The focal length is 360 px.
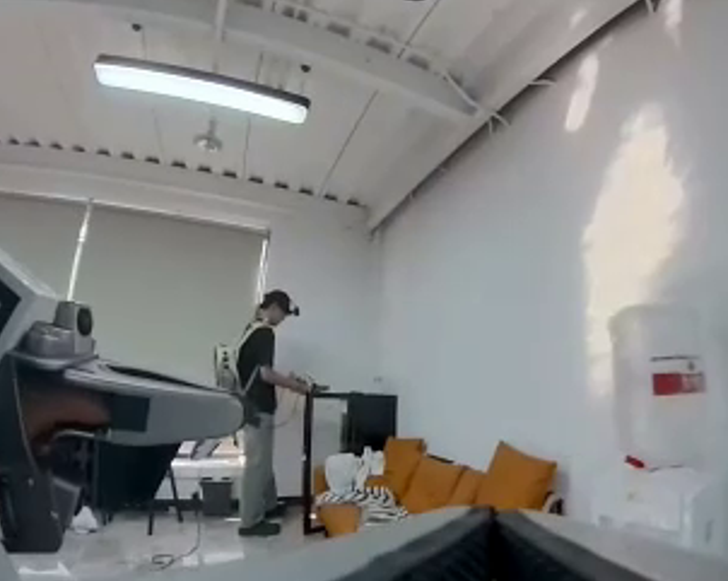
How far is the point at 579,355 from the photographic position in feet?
4.121

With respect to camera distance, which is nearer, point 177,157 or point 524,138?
point 524,138

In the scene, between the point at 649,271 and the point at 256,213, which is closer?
the point at 649,271

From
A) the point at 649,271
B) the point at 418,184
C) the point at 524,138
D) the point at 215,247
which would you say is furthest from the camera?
the point at 215,247

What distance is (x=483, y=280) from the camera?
1.997 metres

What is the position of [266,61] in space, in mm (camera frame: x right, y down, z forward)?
(-655, -1371, 2176)

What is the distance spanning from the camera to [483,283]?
1994 millimetres

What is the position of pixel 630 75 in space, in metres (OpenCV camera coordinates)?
(1.057, -0.987, 1.200)

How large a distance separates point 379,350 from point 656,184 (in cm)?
271.4

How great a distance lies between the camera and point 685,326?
701mm

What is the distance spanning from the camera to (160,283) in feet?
11.028

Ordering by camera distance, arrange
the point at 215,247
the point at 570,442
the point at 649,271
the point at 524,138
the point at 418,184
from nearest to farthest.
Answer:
the point at 649,271
the point at 570,442
the point at 524,138
the point at 418,184
the point at 215,247

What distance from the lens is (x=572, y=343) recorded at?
130.4 cm

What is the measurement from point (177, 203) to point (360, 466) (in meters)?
2.805

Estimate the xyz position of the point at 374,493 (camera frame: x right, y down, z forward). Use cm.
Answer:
(0.9, 126.7, 215.7)

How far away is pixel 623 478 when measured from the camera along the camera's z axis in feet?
2.361

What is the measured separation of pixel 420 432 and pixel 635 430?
6.030 feet

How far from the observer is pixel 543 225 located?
159.7 centimetres

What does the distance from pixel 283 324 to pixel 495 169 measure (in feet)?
7.472

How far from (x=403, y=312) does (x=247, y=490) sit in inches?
70.74

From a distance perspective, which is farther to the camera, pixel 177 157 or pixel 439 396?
pixel 177 157

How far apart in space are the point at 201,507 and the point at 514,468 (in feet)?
8.552

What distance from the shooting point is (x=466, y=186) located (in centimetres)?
236.9
